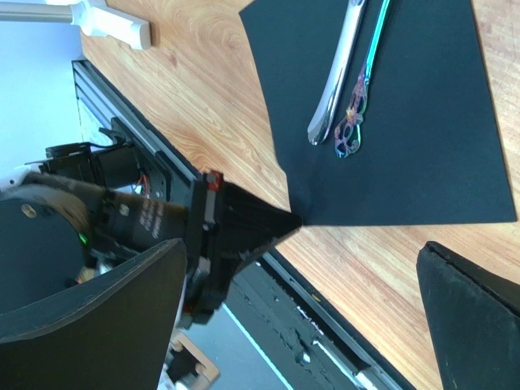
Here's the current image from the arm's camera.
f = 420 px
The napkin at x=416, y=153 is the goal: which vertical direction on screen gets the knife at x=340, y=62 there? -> down
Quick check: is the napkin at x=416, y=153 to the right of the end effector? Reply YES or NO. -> YES
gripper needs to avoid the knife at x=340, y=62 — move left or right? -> left
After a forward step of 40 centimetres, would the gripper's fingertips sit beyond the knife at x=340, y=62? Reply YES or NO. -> YES
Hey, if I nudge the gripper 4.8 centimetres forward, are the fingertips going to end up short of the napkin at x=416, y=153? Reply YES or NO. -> YES
